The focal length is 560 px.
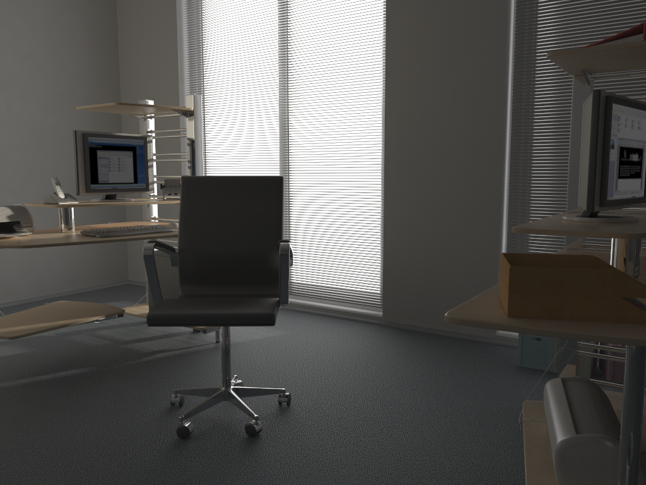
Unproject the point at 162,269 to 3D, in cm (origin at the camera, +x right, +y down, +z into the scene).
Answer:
(-102, 17, 355)

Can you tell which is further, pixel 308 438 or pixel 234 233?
pixel 234 233

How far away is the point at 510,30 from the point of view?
3.35 meters

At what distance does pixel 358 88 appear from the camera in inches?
161

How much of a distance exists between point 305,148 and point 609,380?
104 inches

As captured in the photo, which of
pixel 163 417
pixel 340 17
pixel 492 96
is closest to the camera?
pixel 163 417

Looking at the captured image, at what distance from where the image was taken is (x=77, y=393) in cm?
271

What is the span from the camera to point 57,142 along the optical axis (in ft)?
15.7

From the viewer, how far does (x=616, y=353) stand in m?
2.83

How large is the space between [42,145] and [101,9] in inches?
54.8

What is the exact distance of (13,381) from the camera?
9.42 ft

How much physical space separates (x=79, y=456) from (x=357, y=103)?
294 cm

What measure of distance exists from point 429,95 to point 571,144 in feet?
4.53

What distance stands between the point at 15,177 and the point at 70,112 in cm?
76

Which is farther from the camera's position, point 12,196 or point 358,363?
point 12,196

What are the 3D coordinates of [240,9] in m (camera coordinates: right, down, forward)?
(-0.66, -1.86, 4.46)

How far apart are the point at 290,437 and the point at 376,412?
17.2 inches

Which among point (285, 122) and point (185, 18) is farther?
point (185, 18)

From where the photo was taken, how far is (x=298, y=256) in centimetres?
438

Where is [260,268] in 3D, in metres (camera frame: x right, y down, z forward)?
(-0.29, 0.12, 2.59)

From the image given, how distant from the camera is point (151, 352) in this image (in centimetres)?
334

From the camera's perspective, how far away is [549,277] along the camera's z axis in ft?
4.04

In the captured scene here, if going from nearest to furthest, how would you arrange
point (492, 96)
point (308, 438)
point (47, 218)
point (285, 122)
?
point (308, 438), point (492, 96), point (285, 122), point (47, 218)
